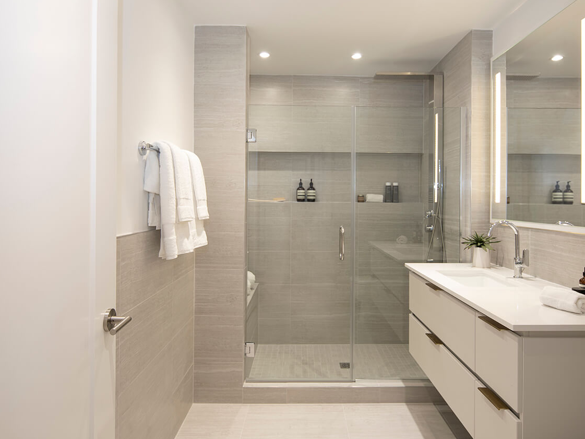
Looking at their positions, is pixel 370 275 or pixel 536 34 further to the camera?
pixel 370 275

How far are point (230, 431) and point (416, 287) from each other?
1355 millimetres

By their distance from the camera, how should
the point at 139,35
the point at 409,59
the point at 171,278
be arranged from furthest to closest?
the point at 409,59 → the point at 171,278 → the point at 139,35

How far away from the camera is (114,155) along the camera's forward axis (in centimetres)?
109

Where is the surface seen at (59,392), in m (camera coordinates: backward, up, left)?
(-0.83, -0.37, 0.49)

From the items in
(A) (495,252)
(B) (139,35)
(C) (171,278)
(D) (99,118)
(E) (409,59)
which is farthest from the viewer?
(E) (409,59)

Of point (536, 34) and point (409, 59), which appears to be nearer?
point (536, 34)

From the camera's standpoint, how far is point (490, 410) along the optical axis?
4.65 feet

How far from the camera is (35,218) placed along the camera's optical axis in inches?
30.2

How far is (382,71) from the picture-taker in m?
3.25

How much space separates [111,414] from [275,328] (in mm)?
1650

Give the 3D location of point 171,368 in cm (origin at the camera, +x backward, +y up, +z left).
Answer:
(-202, -77, 62)

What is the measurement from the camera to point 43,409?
0.78 m

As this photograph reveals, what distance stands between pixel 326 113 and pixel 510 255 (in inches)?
57.4

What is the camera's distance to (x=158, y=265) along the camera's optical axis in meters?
1.82

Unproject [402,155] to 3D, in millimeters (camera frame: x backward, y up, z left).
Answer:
(-2611, 428, -741)

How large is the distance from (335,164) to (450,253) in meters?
0.99

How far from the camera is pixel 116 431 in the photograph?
4.56 feet

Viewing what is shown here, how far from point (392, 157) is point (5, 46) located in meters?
2.25

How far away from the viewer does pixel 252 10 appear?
2345mm

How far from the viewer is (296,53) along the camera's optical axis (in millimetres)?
2978

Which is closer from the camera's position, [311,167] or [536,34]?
[536,34]

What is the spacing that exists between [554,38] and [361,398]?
7.57ft
